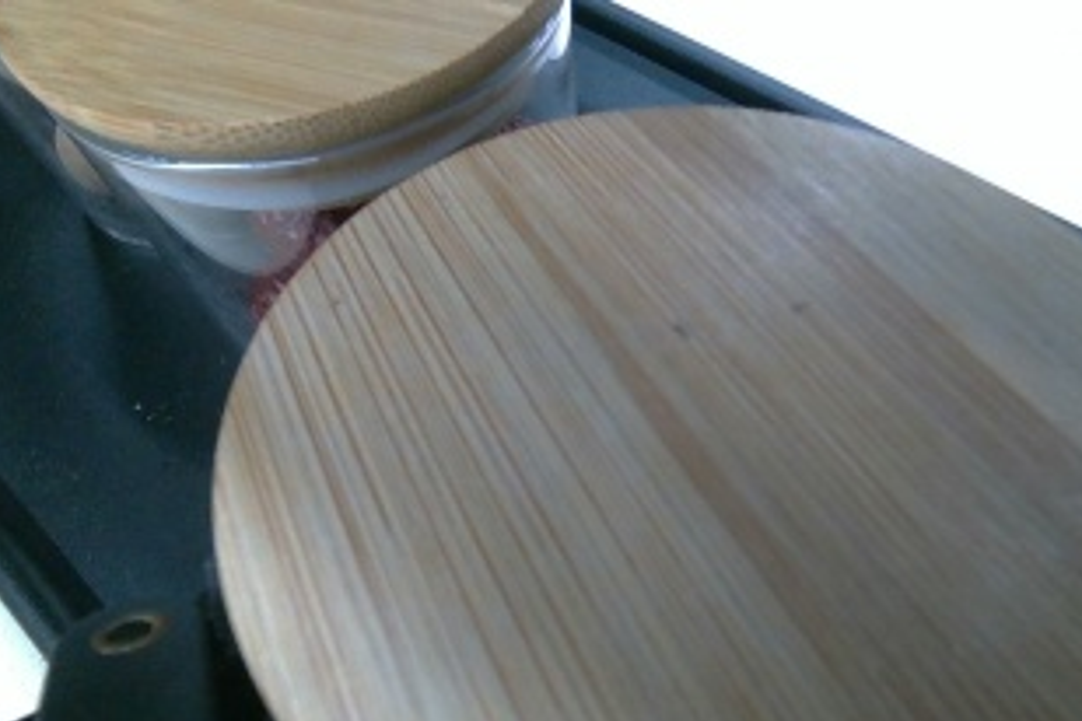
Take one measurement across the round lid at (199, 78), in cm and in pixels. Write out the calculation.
True size ≈ 4.7 cm
Edges: (19, 78), (481, 78)
Size in the image = 481 − 19 = 462 px
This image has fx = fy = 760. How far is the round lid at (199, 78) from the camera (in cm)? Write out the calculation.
Depth = focal length × true size ÷ size in the image = 760 × 4.7 ÷ 462 = 7.7 cm
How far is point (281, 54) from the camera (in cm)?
7.7
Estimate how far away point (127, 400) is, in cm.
16.1
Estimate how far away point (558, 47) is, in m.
0.089
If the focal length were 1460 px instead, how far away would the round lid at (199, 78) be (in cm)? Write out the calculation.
Depth = focal length × true size ÷ size in the image = 1460 × 4.7 ÷ 462 = 14.9 cm
